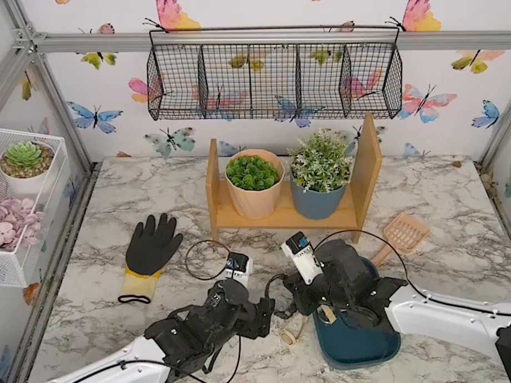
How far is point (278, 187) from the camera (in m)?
0.928
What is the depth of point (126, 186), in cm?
118.5
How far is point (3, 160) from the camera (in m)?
0.730
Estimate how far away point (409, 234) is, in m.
1.073
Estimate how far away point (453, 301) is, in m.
0.562
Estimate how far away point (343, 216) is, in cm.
102.1
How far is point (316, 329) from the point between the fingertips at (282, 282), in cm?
11.6
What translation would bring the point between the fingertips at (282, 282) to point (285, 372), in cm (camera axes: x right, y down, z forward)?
0.5, 18.2, -1.2
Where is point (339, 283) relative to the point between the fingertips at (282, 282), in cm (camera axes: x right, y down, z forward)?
8.9, -3.1, -17.6
